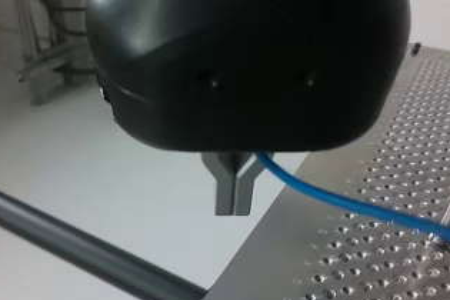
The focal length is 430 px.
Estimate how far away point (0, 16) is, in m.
2.254
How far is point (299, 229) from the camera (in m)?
0.354
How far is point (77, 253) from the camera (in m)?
0.370
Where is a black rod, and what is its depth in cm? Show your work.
Position in the image: (147, 282)
Opposite edges: (35, 244), (50, 216)
Apparent span = √((50 - 35)² + (244 - 216)²) = 32 px
Real span ≈ 2.7 cm
Distance = focal length × real span / apparent span = 430 × 2.7 / 32 = 36.3 cm
